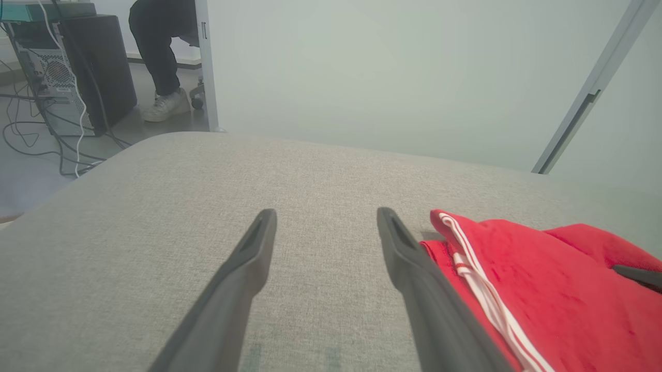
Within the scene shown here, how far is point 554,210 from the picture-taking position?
1.050ft

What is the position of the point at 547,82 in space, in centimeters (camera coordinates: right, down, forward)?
(54.4, -24.5, 61.2)

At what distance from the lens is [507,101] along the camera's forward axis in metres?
0.642

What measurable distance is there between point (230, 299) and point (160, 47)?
1517mm

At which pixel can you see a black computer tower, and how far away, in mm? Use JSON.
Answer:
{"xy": [93, 67], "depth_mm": 779}

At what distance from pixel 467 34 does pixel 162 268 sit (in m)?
0.703

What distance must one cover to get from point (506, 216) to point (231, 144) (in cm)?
38.5

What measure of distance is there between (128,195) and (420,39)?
2.041 feet

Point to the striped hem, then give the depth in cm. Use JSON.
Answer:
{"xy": [476, 268], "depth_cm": 20.1}

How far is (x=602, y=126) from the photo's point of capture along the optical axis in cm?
66.1

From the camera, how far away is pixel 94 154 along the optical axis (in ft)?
3.139

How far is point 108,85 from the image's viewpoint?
35.97 inches

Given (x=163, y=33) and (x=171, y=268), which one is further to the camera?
(x=163, y=33)

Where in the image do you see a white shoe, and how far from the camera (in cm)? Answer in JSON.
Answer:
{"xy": [165, 103], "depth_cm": 141.3}

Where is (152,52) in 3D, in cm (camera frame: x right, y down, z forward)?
(-84.7, -61.3, 118.2)

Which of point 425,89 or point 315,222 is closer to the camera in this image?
point 315,222

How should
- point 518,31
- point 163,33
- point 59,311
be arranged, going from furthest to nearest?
point 163,33 > point 518,31 > point 59,311

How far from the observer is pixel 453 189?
33.3 cm

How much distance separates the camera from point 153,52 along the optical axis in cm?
117.9

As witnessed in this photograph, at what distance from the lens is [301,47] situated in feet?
1.936
